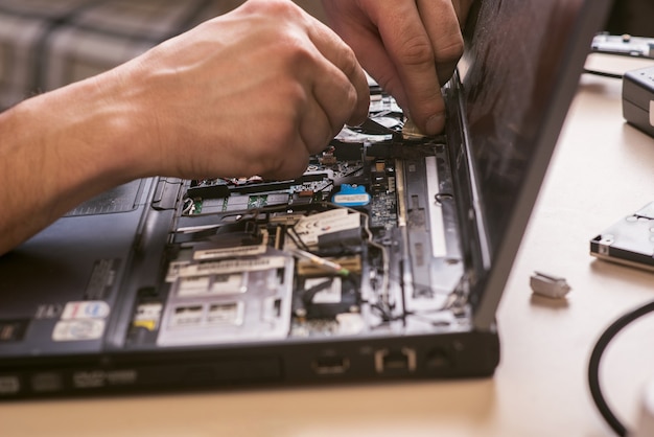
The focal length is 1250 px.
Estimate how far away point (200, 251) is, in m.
0.557
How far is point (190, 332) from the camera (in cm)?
50.3
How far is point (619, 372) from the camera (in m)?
0.504
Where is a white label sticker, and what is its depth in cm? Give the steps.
Pixel: (77, 329)
Edge pixels: (52, 332), (103, 327)
Size in pixels = √((103 - 52)² + (332 - 327)²) = 51 px
Real size ≈ 2.1 cm
Depth = focal length · real size / size in pixels = 1250 · 2.1 / 51 = 51.5 cm
